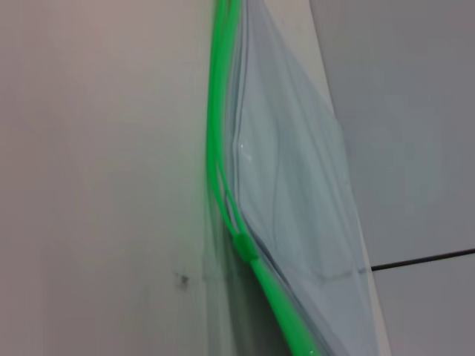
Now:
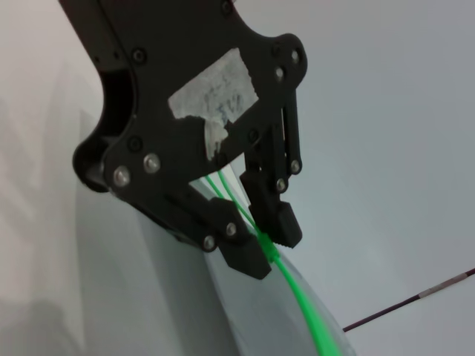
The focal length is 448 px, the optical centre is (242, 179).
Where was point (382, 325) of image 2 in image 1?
[456, 265]
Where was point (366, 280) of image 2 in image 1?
[450, 215]
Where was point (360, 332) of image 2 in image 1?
[427, 267]
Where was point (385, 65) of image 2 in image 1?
out of view
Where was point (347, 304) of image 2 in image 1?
[420, 236]
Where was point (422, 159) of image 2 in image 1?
out of view
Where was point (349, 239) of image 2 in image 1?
[442, 169]
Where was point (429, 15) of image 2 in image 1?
out of view
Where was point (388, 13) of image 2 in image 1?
out of view
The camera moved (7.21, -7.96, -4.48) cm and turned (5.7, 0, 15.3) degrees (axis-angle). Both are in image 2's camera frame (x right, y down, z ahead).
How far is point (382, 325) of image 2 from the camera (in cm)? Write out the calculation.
Match in image 1: (456, 265)
Lens distortion: small
Without the rotation = (456, 265) rotated by (-5.7, 0, -15.3) degrees = (481, 250)
Shift in x = 481 − 382 = 99 px
Pixels from centre = 481 − 242 = 239 px
Depth = (focal length × move right − pixels from centre × move ahead) ÷ shift = (448 × 7.21 − 239 × (-4.48)) ÷ 99 = (3230.08 − (-1070.72)) ÷ 99 = 4300.8 ÷ 99 = 43.4 cm
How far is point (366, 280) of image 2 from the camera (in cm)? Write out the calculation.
Match in image 1: (450, 215)
Lens distortion: small
Without the rotation = (450, 215) rotated by (-5.7, 0, -15.3) degrees = (459, 203)
Shift in x = 459 − 366 = 93 px
Pixels from centre = 459 − 242 = 217 px
Depth = (focal length × move right − pixels from centre × move ahead) ÷ shift = (448 × 7.21 − 217 × (-4.48)) ÷ 93 = (3230.08 − (-972.16)) ÷ 93 = 4202.24 ÷ 93 = 45.2 cm
